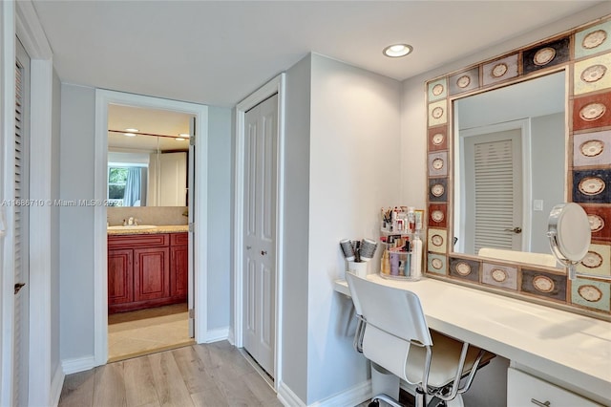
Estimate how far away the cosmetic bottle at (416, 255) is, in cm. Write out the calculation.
Endpoints: (417, 232), (415, 279)
Actual span ≈ 28.5 cm
Apparent span = √((417 − 415)² + (279 − 232)²) = 47 px
Focal length ≈ 320 px
Distance from the camera = focal length × actual span / apparent span = 320 × 28.5 / 47 = 194.0 cm
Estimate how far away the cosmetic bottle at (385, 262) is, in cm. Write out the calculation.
Endpoints: (385, 244), (385, 275)
Actual span ≈ 19.6 cm
Apparent span = 275 − 244 = 31 px
Distance from the camera = focal length × actual span / apparent span = 320 × 19.6 / 31 = 202.3 cm
